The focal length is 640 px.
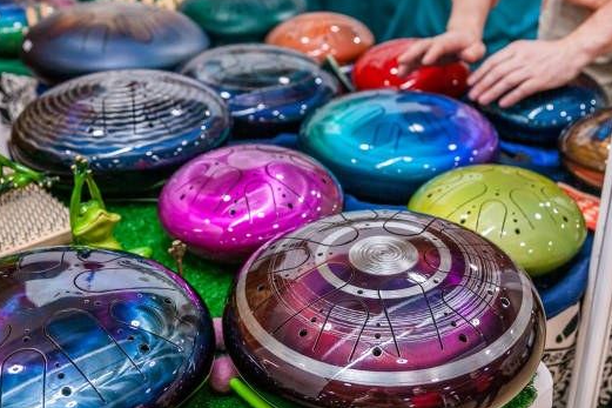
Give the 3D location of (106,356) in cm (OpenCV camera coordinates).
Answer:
(-19, 15, 62)

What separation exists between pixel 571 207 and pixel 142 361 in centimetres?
70

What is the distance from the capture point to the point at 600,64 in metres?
1.30

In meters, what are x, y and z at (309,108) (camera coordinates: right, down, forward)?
(0.01, -0.20, 1.36)

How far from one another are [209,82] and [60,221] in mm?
480

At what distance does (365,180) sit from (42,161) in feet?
1.86

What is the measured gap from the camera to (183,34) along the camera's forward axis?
65.4 inches

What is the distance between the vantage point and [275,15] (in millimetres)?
1943

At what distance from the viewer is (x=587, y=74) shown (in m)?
1.35

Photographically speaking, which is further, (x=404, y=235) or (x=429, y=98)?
(x=429, y=98)

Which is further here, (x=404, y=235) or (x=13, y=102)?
(x=13, y=102)

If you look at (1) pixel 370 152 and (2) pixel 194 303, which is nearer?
(2) pixel 194 303

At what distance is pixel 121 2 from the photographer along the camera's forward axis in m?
1.71

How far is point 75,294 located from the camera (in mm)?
677

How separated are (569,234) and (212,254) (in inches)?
21.2

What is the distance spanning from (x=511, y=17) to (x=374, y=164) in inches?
23.5

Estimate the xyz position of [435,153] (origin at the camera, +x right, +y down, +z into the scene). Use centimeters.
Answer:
(22, -9, 111)

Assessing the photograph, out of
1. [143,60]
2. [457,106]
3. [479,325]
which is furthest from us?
[143,60]

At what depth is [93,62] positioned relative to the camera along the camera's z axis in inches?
58.2

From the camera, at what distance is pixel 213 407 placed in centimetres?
77

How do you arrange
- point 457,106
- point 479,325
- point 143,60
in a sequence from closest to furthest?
point 479,325
point 457,106
point 143,60

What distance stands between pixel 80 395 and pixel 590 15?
1175 millimetres

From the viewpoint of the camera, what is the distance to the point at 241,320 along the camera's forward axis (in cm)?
71
